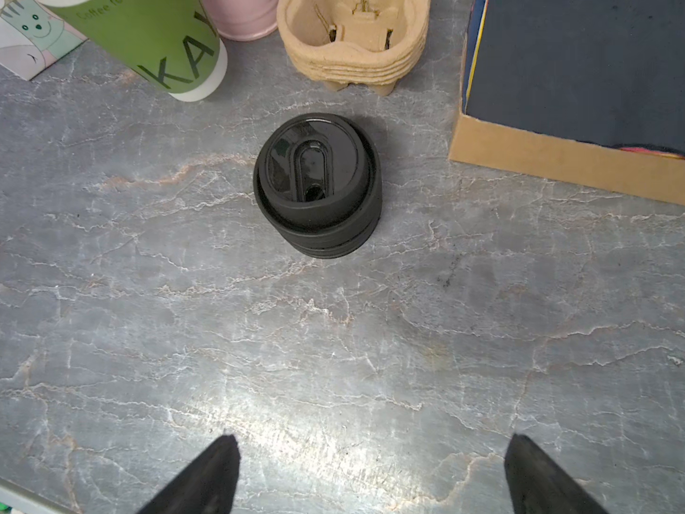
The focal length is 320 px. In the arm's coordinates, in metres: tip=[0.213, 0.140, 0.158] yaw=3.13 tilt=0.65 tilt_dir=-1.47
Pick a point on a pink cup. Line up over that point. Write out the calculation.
Pink cup: pixel (245, 20)
Going straight down, the gripper lands at: (386, 386)
Gap right in the picture ≈ -0.120 m
Gap up in the picture ≈ 0.286 m
Picture right, in the arm's axes = (cos(yaw), sin(yaw)) = (cos(3.13), sin(3.13)) = (-1.000, 0.012)
Picture up, in the arm's axes = (-sin(yaw), cos(yaw)) = (-0.012, -1.000)
Move = gap right * picture right + gap up * picture up = -0.120 * (-1.000, 0.012) + 0.286 * (-0.012, -1.000) = (0.117, -0.287) m
New position = tip + move = (0.213, 0.140) + (0.117, -0.287) = (0.330, -0.147) m
Distance to move = sqrt(0.117^2 + (-0.287)^2) = 0.310 m
Already lined up (within 0.02 m)? 0.310 >= 0.02, so no
